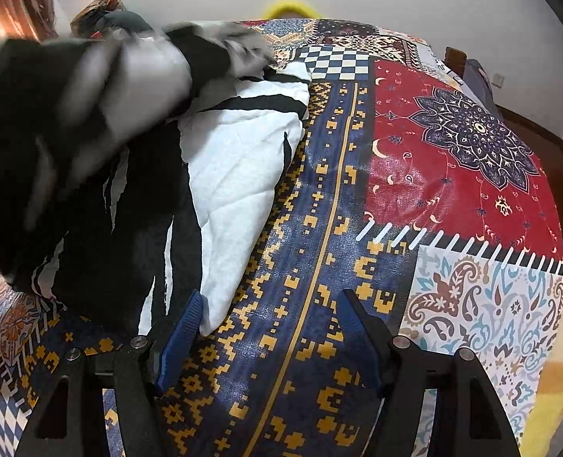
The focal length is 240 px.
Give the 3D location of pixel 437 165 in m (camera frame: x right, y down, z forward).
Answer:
(0.095, -0.039, 0.122)

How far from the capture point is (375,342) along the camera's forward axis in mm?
74

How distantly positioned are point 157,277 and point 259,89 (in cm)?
15.2

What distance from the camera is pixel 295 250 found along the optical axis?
0.435ft

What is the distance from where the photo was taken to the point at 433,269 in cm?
10.9

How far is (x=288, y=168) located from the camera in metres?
0.156

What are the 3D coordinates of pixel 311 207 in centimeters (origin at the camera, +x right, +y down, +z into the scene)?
(1.8, -1.3, 14.3)

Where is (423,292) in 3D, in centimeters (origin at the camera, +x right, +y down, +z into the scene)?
(7.4, 3.3, 10.8)

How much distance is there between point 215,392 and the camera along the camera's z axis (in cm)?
8.6

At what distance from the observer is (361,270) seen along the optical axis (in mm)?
122

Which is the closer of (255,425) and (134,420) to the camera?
(134,420)

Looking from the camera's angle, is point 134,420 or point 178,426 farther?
point 178,426

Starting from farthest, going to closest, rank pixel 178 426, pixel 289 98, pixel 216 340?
pixel 289 98 → pixel 216 340 → pixel 178 426

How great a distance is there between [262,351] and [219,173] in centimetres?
9.8

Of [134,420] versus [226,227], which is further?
[226,227]

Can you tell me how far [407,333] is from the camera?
10.3 cm

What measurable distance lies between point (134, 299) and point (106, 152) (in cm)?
8.8

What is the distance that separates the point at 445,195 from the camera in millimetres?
114

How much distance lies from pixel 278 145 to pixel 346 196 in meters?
0.050

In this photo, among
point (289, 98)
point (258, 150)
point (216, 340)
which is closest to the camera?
point (216, 340)

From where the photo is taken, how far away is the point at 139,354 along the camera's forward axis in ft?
0.203

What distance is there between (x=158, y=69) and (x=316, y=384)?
18.4 centimetres

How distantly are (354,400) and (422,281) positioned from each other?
69 millimetres
